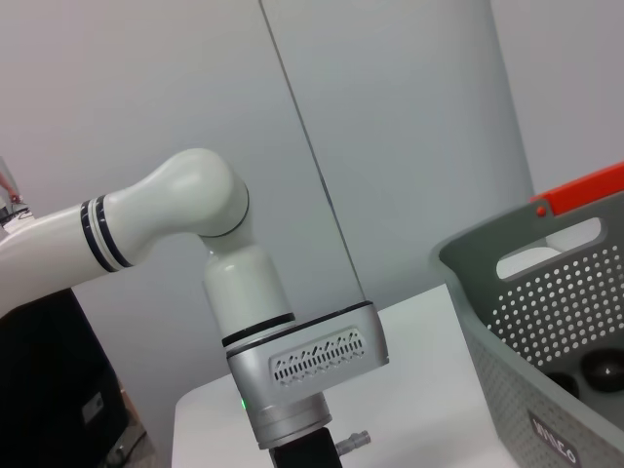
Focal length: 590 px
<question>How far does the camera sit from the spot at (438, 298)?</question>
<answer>~84.4 cm</answer>
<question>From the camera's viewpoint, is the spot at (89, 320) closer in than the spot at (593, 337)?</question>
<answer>No</answer>
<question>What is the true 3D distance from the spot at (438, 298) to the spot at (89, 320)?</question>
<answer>~52.6 cm</answer>
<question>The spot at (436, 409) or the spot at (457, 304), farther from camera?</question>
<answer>The spot at (436, 409)</answer>
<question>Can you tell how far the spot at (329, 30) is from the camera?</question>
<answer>~81.3 cm</answer>
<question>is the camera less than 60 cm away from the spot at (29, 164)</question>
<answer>No</answer>
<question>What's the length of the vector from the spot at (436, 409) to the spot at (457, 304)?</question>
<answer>~20.9 cm</answer>
